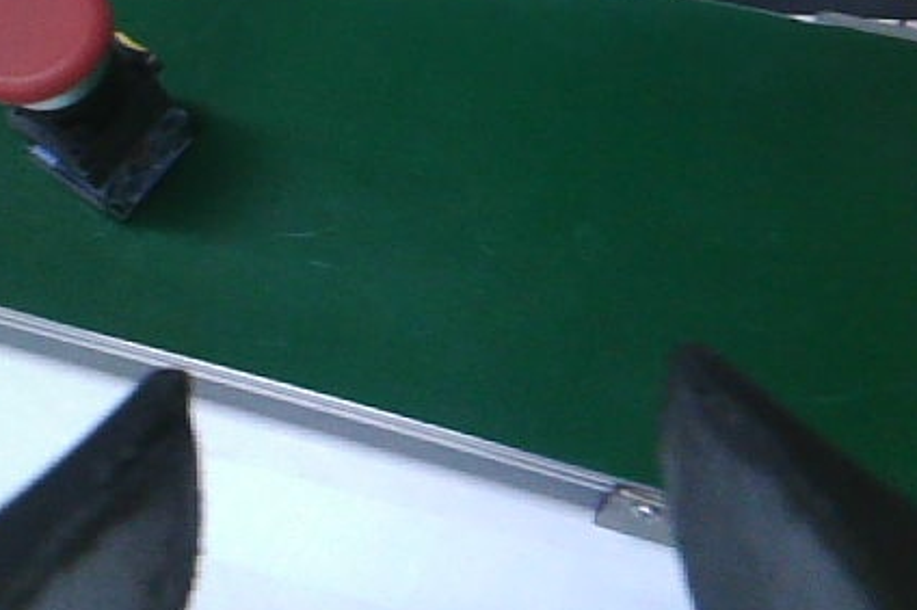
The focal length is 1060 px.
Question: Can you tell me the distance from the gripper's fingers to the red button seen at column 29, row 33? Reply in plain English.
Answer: The gap from the gripper tips to the red button seen at column 29, row 33 is around 165 mm.

